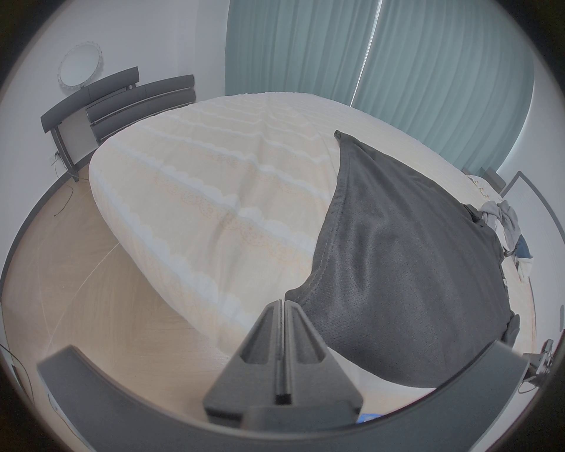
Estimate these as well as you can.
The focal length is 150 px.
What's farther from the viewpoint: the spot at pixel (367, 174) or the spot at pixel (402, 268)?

The spot at pixel (367, 174)

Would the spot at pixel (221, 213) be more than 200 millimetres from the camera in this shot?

No

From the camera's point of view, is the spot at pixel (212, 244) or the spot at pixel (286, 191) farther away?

The spot at pixel (286, 191)

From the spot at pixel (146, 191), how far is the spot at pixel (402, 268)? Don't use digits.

Two hundred ninety-two millimetres

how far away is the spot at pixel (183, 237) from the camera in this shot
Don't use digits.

One hundred twenty-one millimetres

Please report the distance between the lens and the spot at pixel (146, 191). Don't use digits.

One hundred forty-four millimetres

